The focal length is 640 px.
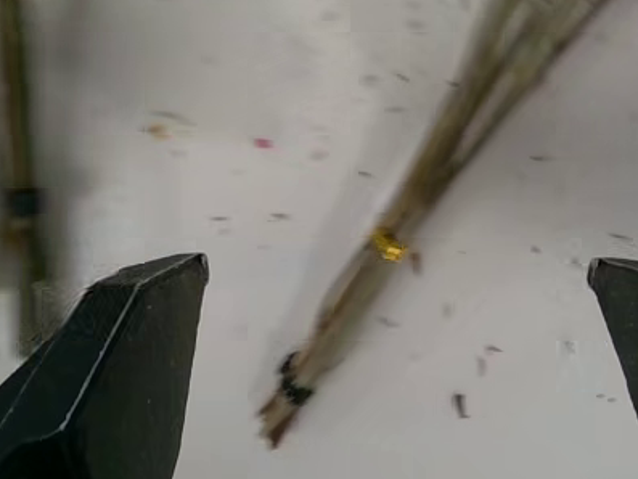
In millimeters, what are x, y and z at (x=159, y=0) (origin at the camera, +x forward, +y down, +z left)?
(171, -65, 43)

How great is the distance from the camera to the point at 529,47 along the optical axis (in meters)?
0.154

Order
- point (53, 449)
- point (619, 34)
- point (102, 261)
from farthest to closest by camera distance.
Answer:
point (102, 261)
point (619, 34)
point (53, 449)

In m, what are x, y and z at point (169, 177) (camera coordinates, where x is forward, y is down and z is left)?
(0.180, -0.018, 0.042)

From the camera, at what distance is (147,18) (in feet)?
0.566

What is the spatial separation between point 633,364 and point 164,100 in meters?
0.135

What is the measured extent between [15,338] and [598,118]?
0.179 meters

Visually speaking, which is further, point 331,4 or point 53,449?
point 331,4

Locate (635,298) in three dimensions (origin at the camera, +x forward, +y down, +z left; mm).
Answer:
(91, 9, -47)

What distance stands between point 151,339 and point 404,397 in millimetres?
110

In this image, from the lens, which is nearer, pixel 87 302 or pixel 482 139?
pixel 87 302

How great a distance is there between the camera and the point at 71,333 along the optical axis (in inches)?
2.82

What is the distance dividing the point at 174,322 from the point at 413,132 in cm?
9.4

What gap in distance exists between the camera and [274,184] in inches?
6.85

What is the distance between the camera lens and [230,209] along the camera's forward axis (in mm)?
178

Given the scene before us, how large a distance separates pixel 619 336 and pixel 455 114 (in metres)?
0.080

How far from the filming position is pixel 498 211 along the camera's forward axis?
6.36 inches

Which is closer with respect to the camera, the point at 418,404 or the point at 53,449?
the point at 53,449

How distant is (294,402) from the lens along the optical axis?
183mm

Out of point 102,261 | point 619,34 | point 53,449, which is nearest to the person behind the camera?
point 53,449

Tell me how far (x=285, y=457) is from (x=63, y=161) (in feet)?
0.351

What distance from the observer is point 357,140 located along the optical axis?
0.548 ft

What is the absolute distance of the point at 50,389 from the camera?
2.57 inches
